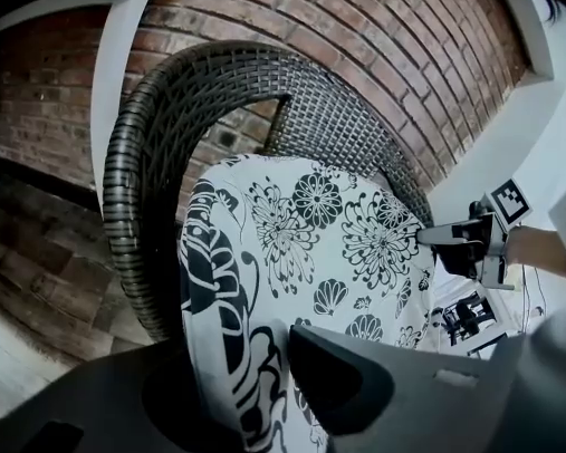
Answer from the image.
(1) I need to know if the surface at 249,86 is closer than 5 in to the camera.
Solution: No.
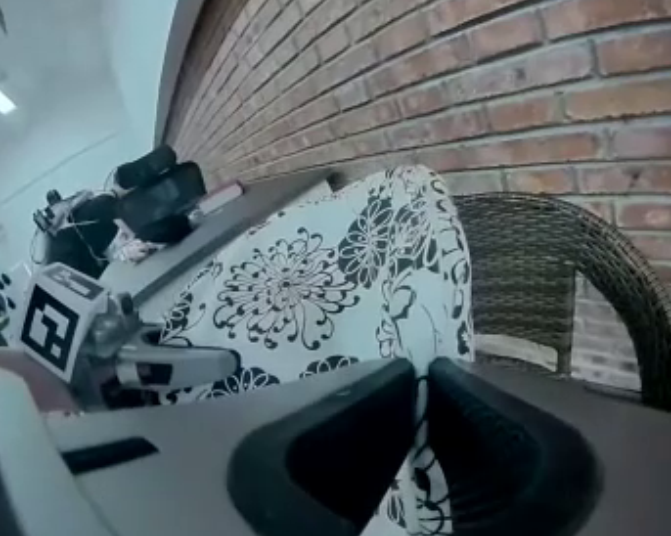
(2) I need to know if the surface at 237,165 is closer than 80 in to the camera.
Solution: Yes.
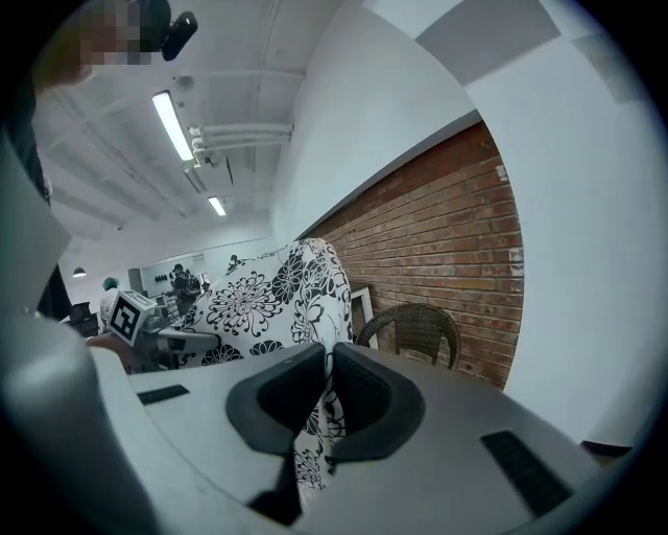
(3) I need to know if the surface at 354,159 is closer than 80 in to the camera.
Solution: Yes.
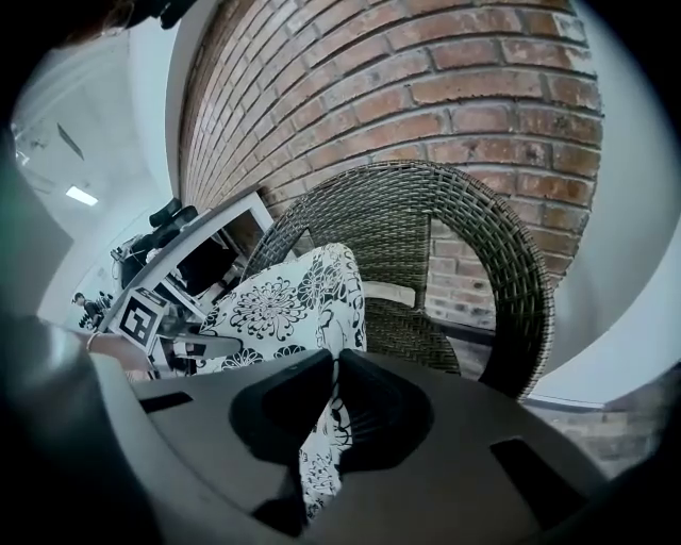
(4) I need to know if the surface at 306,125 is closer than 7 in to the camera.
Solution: No.
